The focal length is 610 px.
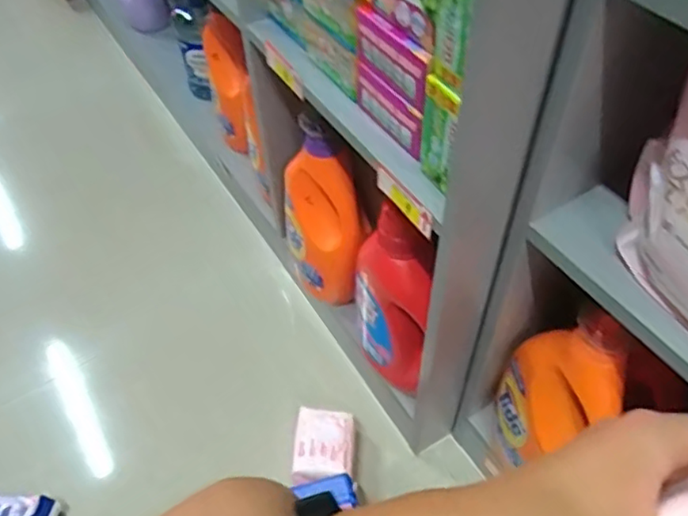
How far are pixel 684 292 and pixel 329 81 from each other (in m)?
0.432

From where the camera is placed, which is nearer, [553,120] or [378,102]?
[553,120]

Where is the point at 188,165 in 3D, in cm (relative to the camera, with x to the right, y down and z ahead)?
(-39.5, -23.5, 155.2)

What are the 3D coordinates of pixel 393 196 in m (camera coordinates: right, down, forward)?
(0.049, -0.061, 0.603)

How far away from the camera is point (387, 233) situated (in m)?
0.740

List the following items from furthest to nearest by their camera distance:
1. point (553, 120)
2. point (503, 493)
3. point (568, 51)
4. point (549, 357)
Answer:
point (549, 357)
point (553, 120)
point (568, 51)
point (503, 493)

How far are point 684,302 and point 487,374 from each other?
0.352 meters

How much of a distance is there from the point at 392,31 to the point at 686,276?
1.045ft

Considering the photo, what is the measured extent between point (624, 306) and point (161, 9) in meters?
1.341

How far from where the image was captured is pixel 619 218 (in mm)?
577

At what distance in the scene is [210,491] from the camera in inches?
14.87

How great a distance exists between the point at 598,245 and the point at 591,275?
1.16 inches

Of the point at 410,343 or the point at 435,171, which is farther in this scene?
the point at 410,343

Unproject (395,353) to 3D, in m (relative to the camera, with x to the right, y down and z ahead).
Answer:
(0.071, 0.131, 0.838)

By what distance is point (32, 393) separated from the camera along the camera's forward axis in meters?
1.019

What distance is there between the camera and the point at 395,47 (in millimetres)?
553

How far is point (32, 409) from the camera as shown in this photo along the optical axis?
3.314 ft

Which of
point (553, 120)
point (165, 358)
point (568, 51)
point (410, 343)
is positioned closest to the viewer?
point (568, 51)

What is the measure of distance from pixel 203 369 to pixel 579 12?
1.042 meters

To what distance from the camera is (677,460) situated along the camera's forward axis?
26.7cm

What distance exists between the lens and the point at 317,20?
66.2cm

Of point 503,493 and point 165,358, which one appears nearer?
point 503,493

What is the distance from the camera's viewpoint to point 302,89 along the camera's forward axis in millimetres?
706
